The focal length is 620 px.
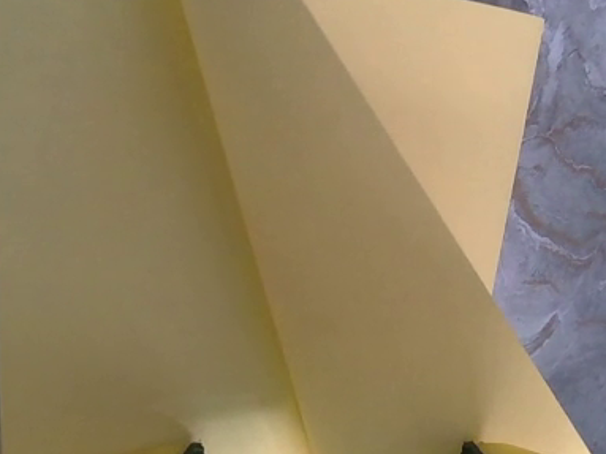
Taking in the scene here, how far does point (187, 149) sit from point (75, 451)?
4.1 cm

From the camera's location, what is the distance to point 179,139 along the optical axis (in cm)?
7.8

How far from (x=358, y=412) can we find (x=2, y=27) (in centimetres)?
6.9

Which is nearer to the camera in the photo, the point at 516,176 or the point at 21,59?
the point at 21,59

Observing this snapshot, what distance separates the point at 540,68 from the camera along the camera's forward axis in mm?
127

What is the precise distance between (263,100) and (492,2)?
0.059 metres

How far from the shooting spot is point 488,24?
113mm

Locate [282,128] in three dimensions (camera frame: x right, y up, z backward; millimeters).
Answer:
(-3, 12, -78)

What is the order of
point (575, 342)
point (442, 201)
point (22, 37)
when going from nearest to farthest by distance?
point (22, 37) → point (442, 201) → point (575, 342)

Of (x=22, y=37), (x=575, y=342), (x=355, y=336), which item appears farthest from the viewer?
(x=575, y=342)

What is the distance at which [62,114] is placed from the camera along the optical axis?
7.0 cm

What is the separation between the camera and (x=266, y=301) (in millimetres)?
92

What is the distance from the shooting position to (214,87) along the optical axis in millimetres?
75

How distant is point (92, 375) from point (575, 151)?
0.118 metres

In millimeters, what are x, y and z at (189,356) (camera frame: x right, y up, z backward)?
(-16, -18, -86)

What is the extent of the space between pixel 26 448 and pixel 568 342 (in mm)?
141

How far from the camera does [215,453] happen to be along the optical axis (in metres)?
0.093

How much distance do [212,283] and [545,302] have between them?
10.0 centimetres

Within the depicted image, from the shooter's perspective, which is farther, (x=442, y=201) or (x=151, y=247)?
(x=442, y=201)

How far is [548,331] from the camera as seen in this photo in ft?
0.517

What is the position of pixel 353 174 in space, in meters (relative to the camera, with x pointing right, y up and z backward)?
(0.007, 0.007, -0.082)

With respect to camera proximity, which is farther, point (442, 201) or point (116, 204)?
point (442, 201)

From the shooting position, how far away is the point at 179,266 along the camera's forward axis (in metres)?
0.082
